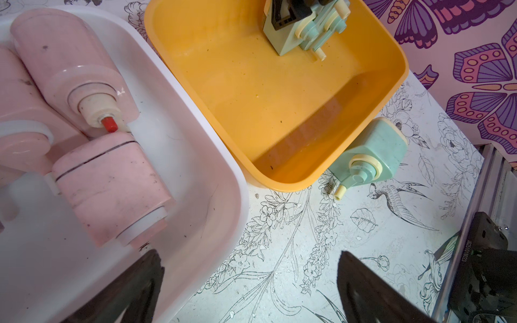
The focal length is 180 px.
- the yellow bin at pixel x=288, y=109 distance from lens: 0.283 m
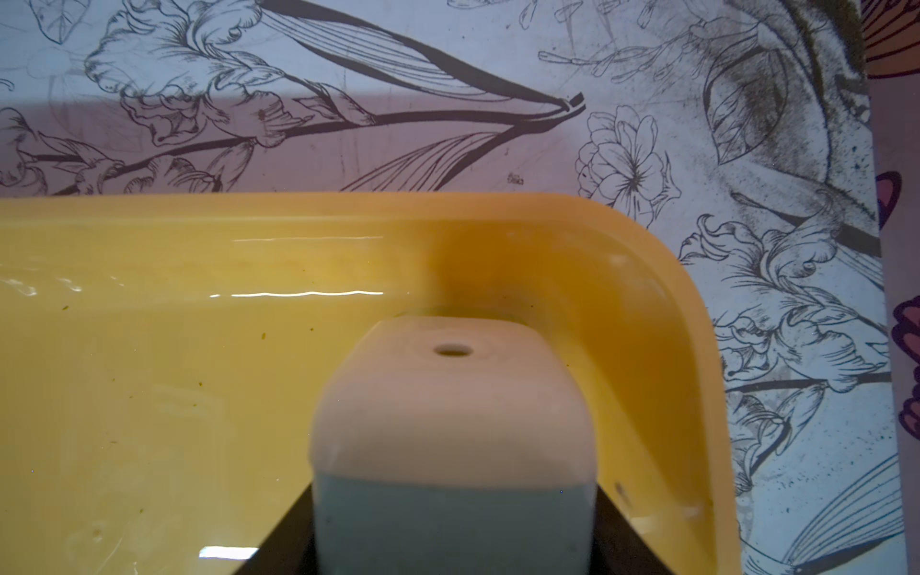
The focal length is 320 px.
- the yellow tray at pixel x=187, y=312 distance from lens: 0.157 m
